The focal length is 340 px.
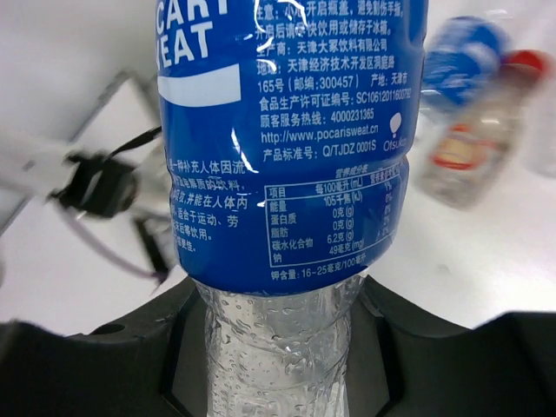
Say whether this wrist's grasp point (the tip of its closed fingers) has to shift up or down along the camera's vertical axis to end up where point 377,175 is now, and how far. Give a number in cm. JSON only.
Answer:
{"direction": "up", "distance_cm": 3.2}

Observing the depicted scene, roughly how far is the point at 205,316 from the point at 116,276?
20.64 inches

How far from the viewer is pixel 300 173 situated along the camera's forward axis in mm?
73

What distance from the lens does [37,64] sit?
623mm

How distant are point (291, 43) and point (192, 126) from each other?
0.090ft

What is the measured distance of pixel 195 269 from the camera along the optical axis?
8.9cm

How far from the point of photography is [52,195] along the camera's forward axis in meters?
0.38

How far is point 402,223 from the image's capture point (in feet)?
1.17

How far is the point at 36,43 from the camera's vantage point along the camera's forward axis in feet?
1.97

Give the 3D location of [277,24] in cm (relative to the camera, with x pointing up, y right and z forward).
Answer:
(3.6, -0.1, 6.5)

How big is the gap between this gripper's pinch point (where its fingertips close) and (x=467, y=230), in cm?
25.1

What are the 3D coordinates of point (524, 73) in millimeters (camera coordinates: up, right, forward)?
(124, 218, 305)

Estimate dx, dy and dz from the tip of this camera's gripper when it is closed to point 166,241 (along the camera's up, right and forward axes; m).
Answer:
(-0.024, -0.173, 0.365)

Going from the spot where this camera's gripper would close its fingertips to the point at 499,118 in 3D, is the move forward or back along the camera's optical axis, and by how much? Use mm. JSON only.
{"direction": "forward", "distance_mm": 156}

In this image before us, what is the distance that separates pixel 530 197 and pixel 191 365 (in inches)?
13.16

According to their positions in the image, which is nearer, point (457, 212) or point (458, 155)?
point (458, 155)

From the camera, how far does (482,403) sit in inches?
1.61

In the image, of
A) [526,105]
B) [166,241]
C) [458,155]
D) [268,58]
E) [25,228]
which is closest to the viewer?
[268,58]

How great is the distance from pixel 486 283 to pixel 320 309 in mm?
278

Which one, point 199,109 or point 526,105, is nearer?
point 199,109

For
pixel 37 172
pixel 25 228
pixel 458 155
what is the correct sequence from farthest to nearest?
pixel 25 228 > pixel 37 172 > pixel 458 155

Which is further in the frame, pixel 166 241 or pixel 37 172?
pixel 166 241

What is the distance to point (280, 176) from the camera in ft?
0.24

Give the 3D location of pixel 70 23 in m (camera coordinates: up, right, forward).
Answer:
(0.336, -0.380, 0.607)

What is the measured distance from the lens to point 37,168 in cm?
36.6

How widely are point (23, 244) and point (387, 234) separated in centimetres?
87.5

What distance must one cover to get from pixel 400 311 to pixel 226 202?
51 millimetres
